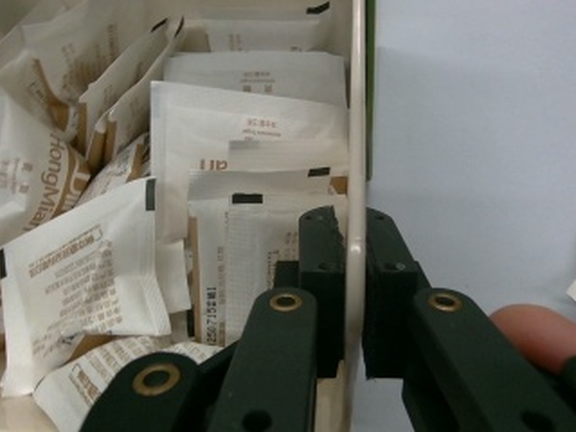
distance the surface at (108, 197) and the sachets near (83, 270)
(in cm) 2 cm
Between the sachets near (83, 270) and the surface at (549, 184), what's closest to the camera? The sachets near (83, 270)
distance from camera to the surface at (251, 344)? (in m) 0.06 m
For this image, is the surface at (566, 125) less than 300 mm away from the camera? Yes
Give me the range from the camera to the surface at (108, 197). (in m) 0.12 m
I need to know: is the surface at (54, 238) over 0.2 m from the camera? No
